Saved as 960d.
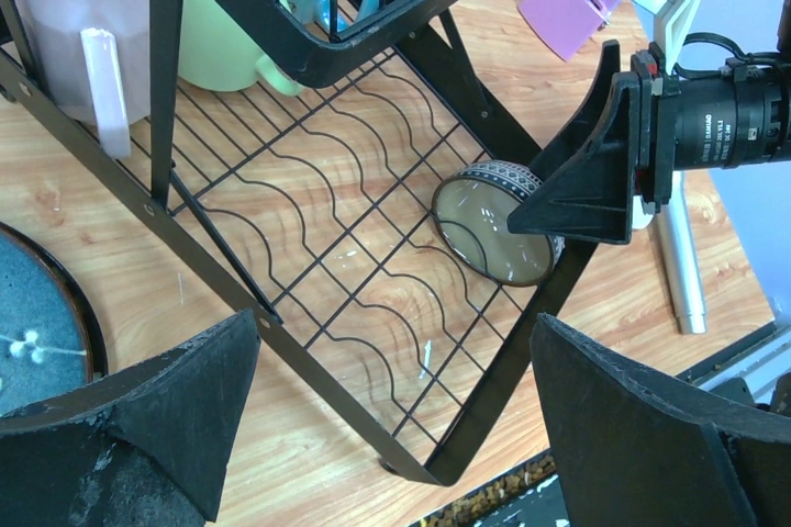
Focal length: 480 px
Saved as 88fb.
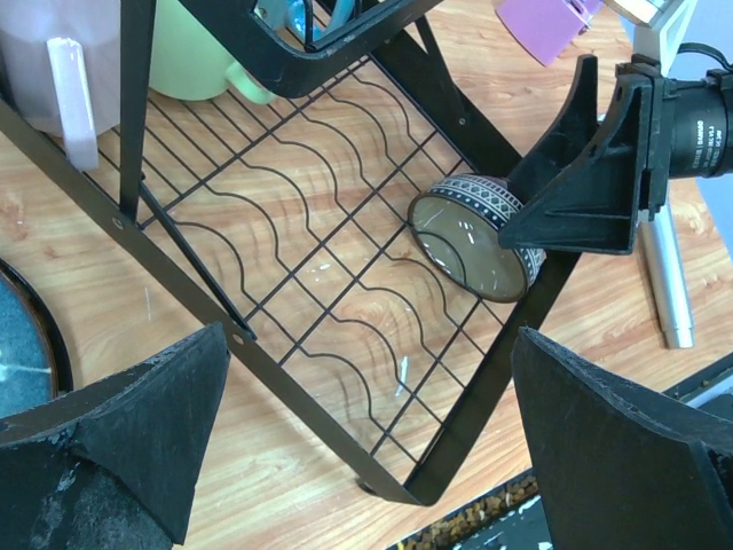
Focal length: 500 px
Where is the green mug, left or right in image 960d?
Left
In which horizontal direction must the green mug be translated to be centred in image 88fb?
Right
